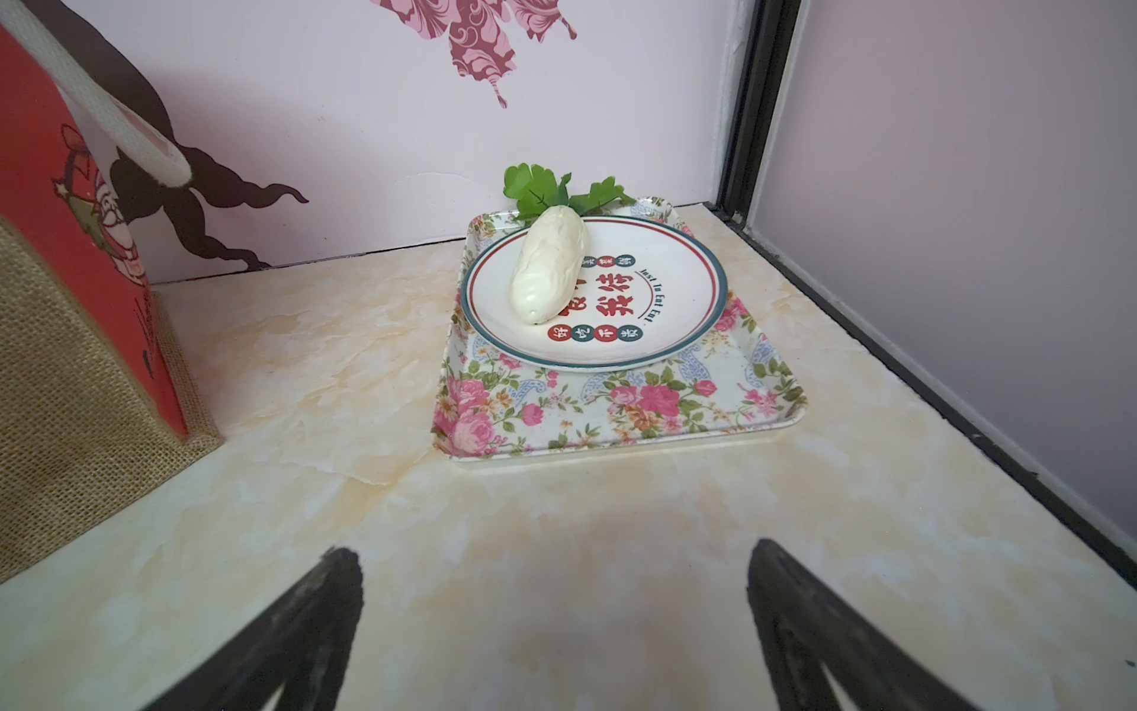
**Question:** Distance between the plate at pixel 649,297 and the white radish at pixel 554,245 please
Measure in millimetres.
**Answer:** 86mm or so.

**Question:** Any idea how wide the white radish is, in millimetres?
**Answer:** That'd be about 45mm.

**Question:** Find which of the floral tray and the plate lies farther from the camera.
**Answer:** The plate is farther.

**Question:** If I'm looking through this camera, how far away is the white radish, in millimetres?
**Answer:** Around 300mm.

